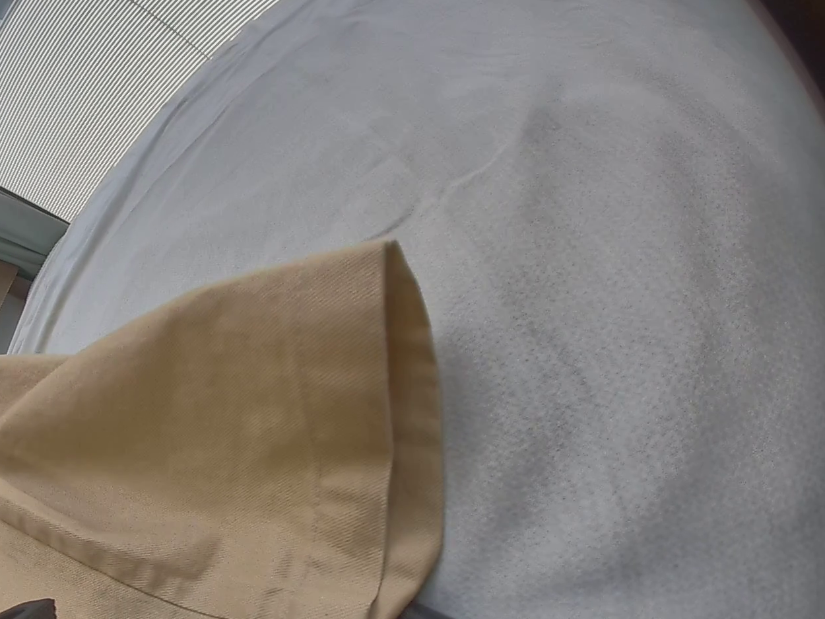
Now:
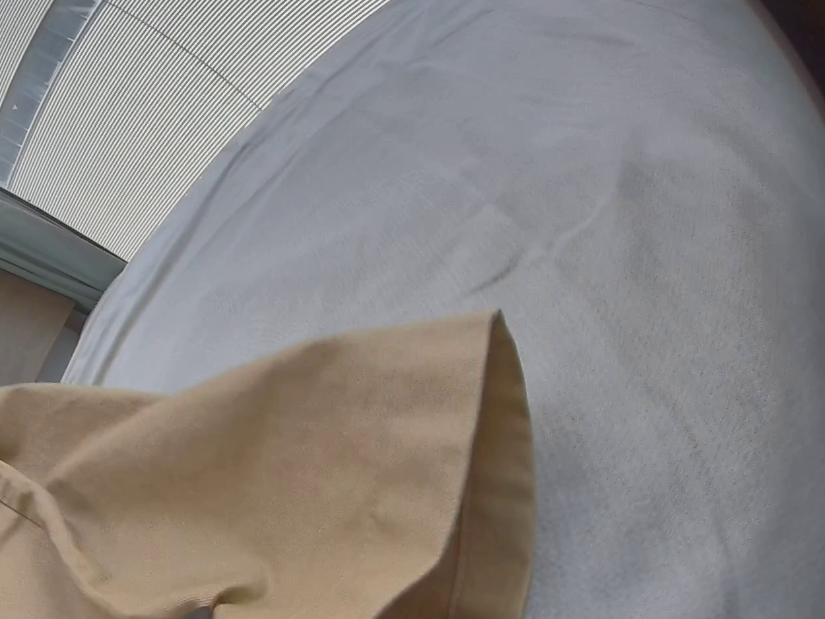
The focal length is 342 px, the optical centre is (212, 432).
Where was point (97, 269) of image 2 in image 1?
[39, 232]
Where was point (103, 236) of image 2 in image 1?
[45, 199]
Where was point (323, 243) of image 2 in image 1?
[239, 200]
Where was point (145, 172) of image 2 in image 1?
[86, 130]
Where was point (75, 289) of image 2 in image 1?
[18, 255]
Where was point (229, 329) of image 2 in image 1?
[153, 289]
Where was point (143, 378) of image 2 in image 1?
[78, 343]
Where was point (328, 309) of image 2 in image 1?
[237, 265]
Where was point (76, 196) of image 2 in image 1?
[14, 159]
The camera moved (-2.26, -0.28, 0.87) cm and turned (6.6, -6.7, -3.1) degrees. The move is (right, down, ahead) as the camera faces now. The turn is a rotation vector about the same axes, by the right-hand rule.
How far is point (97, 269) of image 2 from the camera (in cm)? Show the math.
In image 1: (39, 232)
Lens distortion: too large to triangulate
Depth by eye ≈ 115.9 cm
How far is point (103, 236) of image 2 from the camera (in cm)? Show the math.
In image 1: (45, 199)
Lens distortion: too large to triangulate
Depth by eye ≈ 114.6 cm
